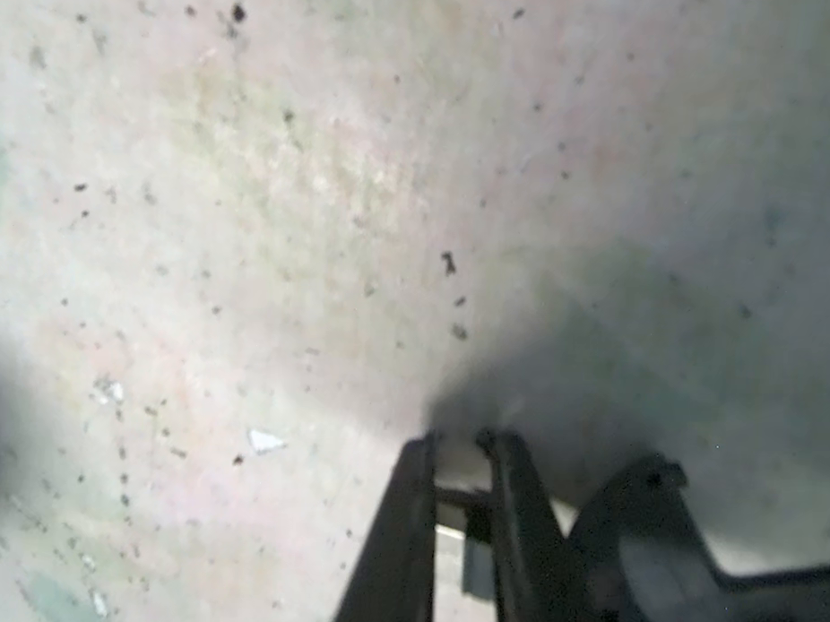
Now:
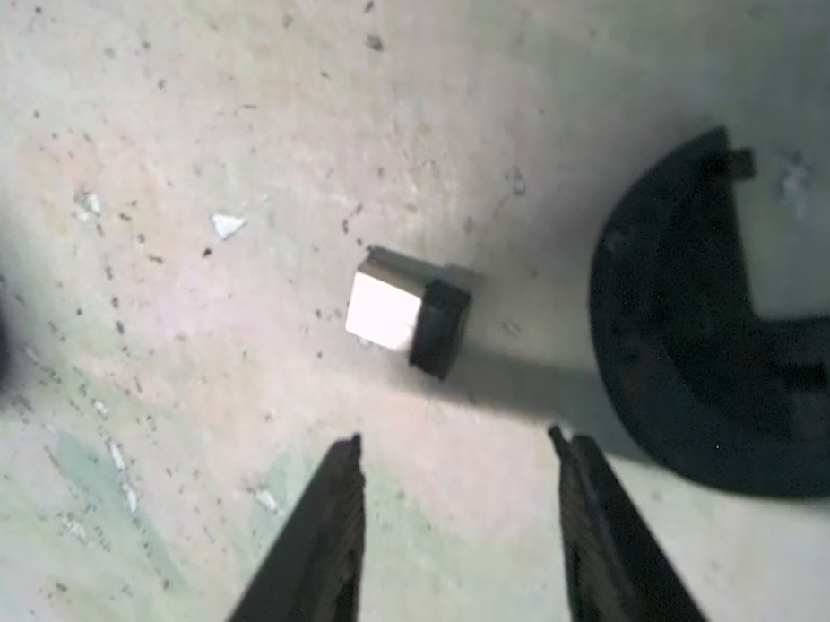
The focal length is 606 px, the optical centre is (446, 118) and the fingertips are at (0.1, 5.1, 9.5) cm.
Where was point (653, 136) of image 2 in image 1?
[720, 467]
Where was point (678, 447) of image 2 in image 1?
out of view
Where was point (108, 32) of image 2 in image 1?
[163, 252]
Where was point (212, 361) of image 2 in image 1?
[224, 548]
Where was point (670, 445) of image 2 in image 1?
out of view
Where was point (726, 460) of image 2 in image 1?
out of view
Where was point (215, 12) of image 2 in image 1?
[290, 265]
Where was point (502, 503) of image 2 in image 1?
out of view
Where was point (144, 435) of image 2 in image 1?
[134, 592]
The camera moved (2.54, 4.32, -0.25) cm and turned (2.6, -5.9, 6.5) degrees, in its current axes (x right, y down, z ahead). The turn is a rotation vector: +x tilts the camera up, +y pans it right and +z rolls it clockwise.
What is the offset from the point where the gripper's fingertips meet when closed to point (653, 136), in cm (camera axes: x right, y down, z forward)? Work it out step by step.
Match in image 1: (720, 467)
Lens distortion: small
With the camera's turn undone = (720, 467) rotated by (-2.6, 5.9, -6.5) degrees = (852, 486)
Disparity in y = 486 − 136 = 350 px
Pixels from centre = 486 − 118 = 368 px
Depth = (focal length × move down − pixels from centre × move ahead) / disparity = (606 × 4.32 − 368 × (-0.25)) / 350 = (2617.92 − (-92)) / 350 = 2709.92 / 350 = 7.7 cm
Right of the camera = (x − centre x) × depth / focal length = (653 − 446) × 7.7 / 606 = 2.6 cm
Down from the camera = (y − centre y) × depth / focal length = (136 − 118) × 7.7 / 606 = 0.2 cm
From the fingertips = (right, down, depth) − fingertips = (2.6, 0.2, 7.7) − (0.1, 5.1, 9.5) = (2.5, -4.9, -1.8) cm
Between the fingers? no
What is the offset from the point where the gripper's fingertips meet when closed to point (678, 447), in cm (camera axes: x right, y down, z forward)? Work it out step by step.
Match in image 1: out of view, so can't triangulate
Depth by eye ≈ 8.9 cm
Right of the camera ≈ 3.4 cm
Down from the camera ≈ 4.5 cm
From the fingertips = (right, down, depth) − fingertips = (3.4, 4.5, 8.9) − (0.1, 5.1, 9.5) = (3.3, -0.6, -0.6) cm
Between the fingers? maybe
